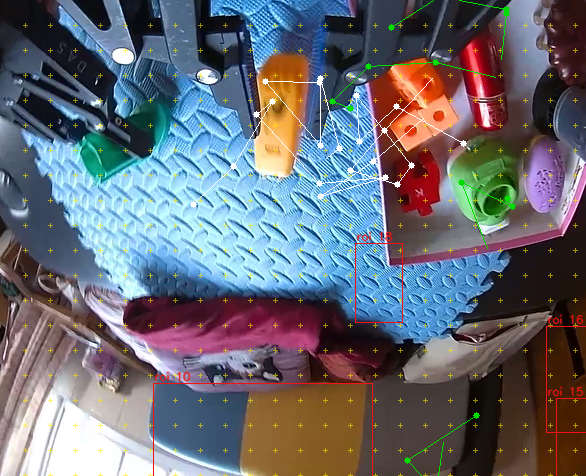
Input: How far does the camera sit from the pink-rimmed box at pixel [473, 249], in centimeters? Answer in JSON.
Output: {"value_cm": 20.1}
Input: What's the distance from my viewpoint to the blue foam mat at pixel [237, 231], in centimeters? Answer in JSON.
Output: {"value_cm": 26.0}
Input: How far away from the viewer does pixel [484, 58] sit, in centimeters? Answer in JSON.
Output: {"value_cm": 10.1}
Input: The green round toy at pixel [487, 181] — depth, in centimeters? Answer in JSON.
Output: {"value_cm": 14.1}
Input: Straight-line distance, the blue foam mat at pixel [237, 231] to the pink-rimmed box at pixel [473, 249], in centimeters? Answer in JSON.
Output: {"value_cm": 21.4}
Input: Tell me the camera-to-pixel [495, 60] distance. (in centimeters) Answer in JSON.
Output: {"value_cm": 10.0}
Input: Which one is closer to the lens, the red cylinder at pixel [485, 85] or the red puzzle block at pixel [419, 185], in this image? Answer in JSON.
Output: {"value": "red cylinder"}
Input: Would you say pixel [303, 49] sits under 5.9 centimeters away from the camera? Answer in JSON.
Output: {"value": false}
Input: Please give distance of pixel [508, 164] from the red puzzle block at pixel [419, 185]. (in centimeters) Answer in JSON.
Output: {"value_cm": 6.5}
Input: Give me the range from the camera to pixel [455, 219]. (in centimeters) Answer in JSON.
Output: {"value_cm": 20.9}
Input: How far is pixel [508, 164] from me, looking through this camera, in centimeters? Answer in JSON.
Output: {"value_cm": 13.2}
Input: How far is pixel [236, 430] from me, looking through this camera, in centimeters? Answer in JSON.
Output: {"value_cm": 75.7}
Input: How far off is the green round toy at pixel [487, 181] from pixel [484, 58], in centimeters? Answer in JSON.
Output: {"value_cm": 7.5}
